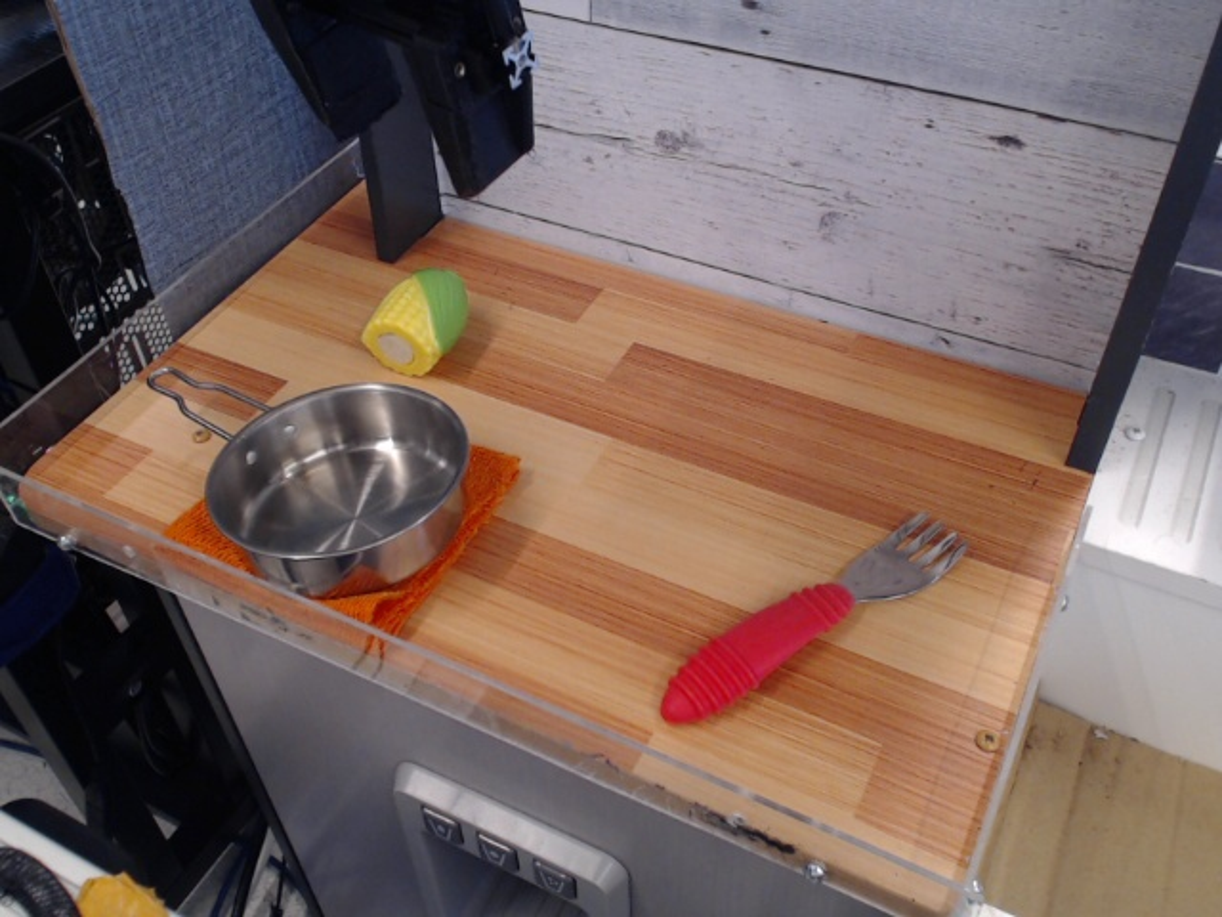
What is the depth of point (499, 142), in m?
0.310
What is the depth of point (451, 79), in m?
0.275
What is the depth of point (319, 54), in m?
0.323
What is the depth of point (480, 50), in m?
0.273
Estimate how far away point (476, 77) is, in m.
0.280
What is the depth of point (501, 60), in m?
0.270
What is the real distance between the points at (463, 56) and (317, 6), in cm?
6.2
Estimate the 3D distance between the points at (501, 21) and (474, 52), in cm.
1.1
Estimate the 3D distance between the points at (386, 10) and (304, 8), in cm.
3.7
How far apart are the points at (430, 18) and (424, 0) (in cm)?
0.8
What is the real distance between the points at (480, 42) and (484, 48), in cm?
0.3
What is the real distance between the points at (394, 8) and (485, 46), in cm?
3.3
